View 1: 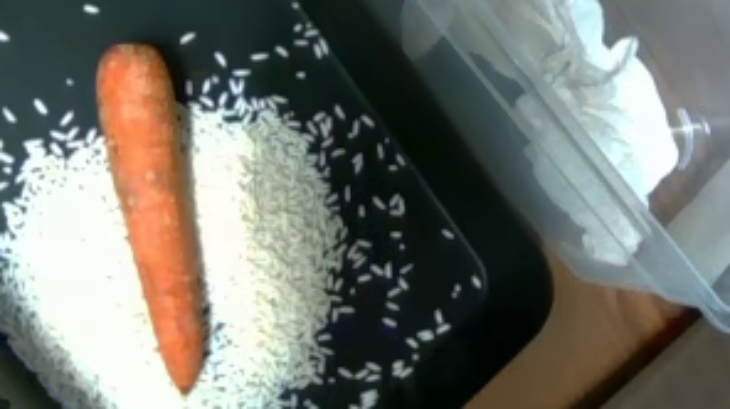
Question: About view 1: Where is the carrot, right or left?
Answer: left

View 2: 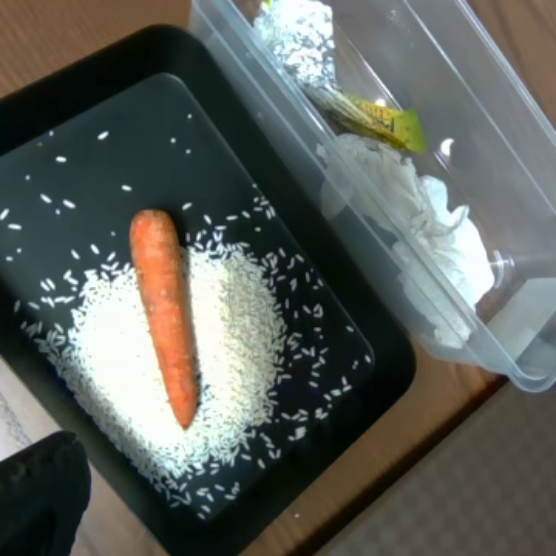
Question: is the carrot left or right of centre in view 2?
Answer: left

